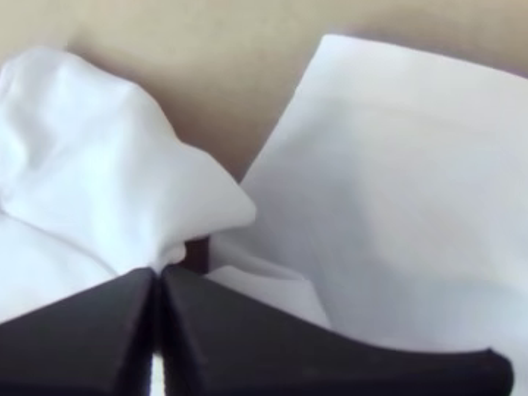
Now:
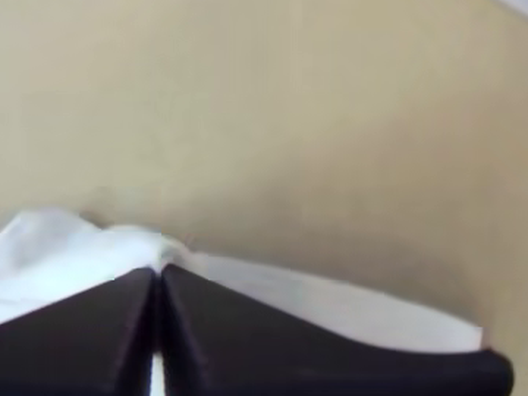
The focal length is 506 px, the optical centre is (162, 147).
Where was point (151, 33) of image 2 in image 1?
out of view
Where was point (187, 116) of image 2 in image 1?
out of view
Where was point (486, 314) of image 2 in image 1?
out of view
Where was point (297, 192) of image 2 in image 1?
out of view
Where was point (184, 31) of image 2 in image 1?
out of view
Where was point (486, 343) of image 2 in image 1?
out of view
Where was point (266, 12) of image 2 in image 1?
out of view
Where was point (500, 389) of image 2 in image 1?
on the gripper
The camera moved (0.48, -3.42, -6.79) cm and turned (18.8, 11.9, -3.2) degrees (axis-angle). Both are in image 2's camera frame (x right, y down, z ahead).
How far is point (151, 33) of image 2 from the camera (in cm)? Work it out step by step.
Same point in image 1: out of view, so can't triangulate
Estimated depth ≈ 35.7 cm
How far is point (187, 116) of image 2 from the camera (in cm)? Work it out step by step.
Same point in image 1: out of view, so can't triangulate
Estimated depth ≈ 31.8 cm
